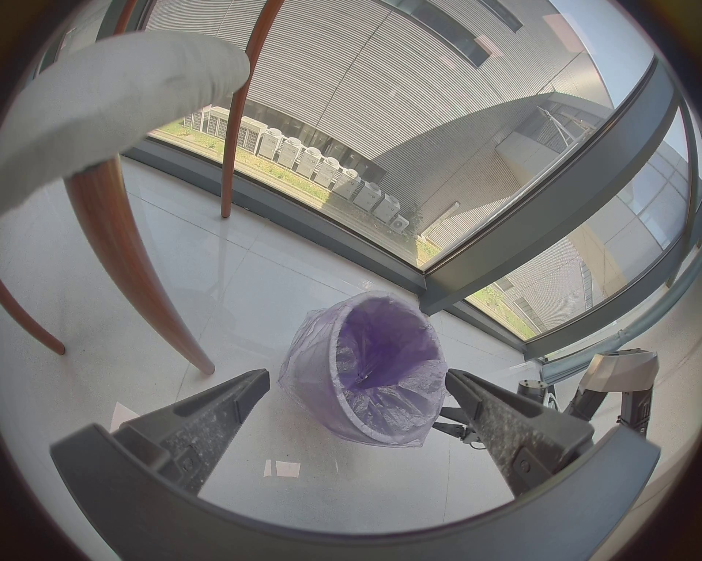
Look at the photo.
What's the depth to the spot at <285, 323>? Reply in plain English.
Around 441 mm.

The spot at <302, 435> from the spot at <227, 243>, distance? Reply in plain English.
~502 mm

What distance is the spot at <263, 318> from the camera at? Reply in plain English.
Estimated at 416 mm.

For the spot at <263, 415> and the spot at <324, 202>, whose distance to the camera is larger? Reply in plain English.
Looks like the spot at <324, 202>.

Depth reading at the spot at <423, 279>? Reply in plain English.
The camera is 764 mm from the spot at <423, 279>.

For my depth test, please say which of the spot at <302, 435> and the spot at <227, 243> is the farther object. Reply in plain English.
The spot at <227, 243> sits farther back.

